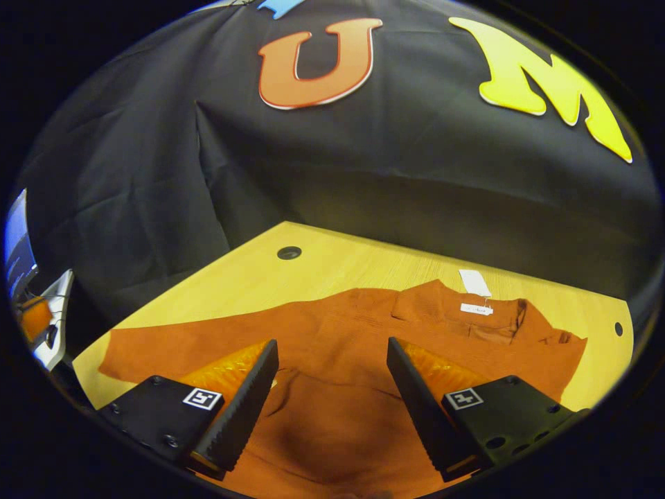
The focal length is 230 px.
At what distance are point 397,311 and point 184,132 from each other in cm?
77.8

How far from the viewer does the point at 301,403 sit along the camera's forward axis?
185mm

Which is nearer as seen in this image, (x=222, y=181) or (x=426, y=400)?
(x=426, y=400)

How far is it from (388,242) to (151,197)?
726mm

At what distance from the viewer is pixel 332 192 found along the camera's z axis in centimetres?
47.8

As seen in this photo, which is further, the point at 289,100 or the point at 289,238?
the point at 289,238

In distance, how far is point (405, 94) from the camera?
27.7 centimetres

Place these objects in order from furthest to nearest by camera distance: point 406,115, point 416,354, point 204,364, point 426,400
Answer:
point 406,115 → point 204,364 → point 416,354 → point 426,400

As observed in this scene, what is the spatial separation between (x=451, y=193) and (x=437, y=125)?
137mm

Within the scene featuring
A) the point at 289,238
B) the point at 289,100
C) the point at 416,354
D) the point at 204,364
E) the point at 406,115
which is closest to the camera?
the point at 416,354

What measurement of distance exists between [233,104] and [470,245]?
70.4 cm

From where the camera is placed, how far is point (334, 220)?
21.19 inches

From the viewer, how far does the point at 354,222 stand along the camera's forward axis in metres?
0.513

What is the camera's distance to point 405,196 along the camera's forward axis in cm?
39.6

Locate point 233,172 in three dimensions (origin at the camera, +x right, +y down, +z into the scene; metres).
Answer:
(-0.298, -0.264, 0.590)

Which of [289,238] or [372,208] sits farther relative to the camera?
[289,238]

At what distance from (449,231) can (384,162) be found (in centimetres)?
19.4

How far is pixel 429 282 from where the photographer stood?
33.5 centimetres

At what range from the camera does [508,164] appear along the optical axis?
24.7cm

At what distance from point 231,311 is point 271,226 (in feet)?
1.339

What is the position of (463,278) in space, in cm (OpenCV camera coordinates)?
(25.2, 6.1, 37.3)

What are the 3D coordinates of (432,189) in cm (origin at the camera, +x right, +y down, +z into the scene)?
(17.8, -12.2, 35.6)

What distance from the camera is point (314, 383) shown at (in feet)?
0.684
